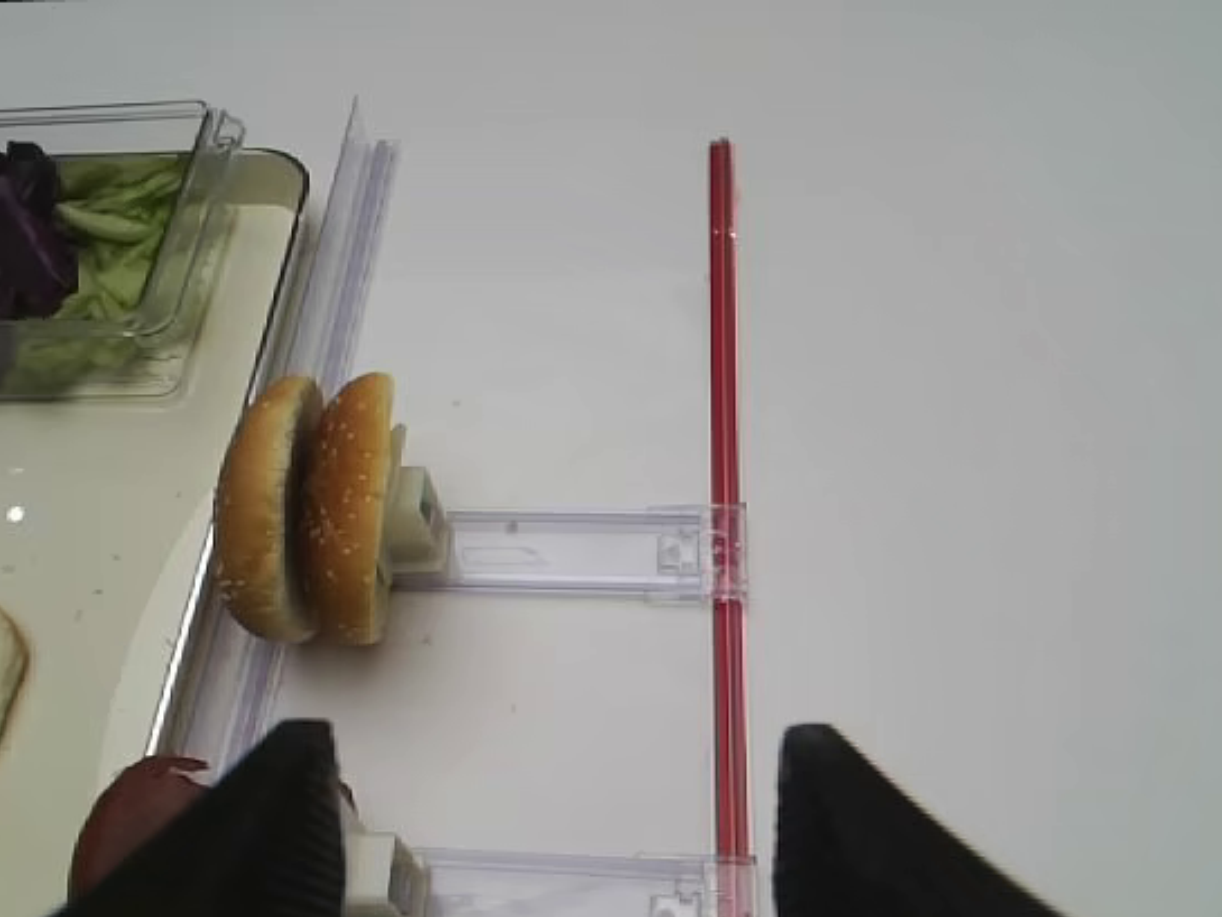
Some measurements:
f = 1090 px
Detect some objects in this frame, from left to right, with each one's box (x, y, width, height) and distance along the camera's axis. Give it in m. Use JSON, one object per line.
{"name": "green lettuce", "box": [4, 157, 182, 238], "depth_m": 0.489}
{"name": "dark red onion", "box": [67, 756, 142, 143], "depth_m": 0.312}
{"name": "sesame burger bun", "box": [215, 377, 108, 266], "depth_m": 0.327}
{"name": "sesame burger bun", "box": [305, 374, 90, 272], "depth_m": 0.336}

